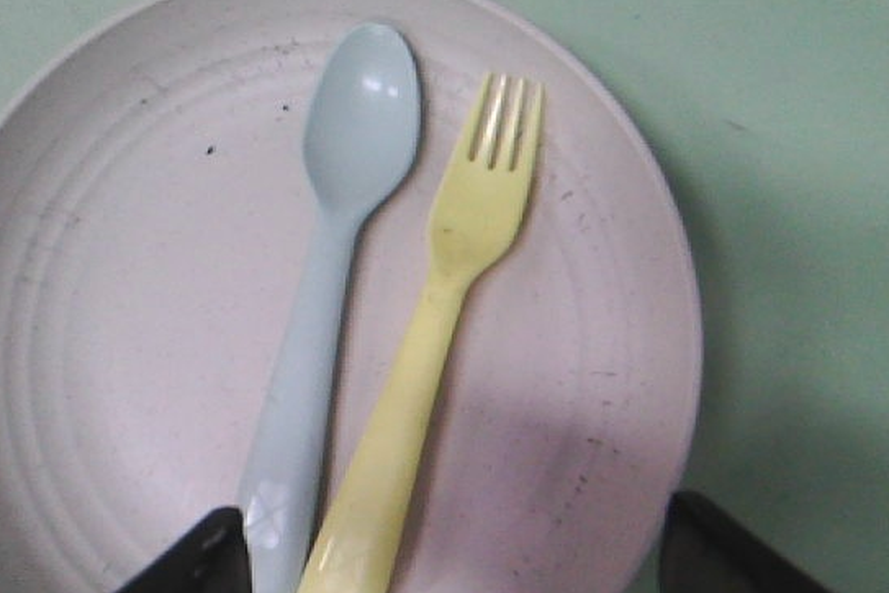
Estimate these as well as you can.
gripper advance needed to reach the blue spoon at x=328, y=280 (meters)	0.109
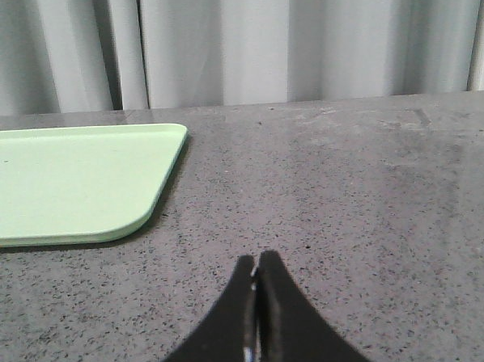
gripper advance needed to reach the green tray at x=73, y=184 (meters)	0.263
